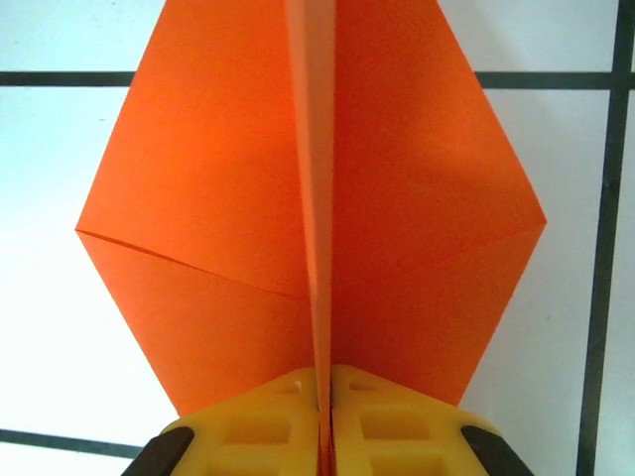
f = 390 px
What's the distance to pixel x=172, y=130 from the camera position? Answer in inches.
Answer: about 3.6 in
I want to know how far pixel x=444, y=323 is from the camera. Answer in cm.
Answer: about 9.3 cm
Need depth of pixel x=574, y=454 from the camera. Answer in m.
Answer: about 0.093 m
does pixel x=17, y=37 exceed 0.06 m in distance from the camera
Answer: yes
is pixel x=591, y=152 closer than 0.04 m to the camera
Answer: no
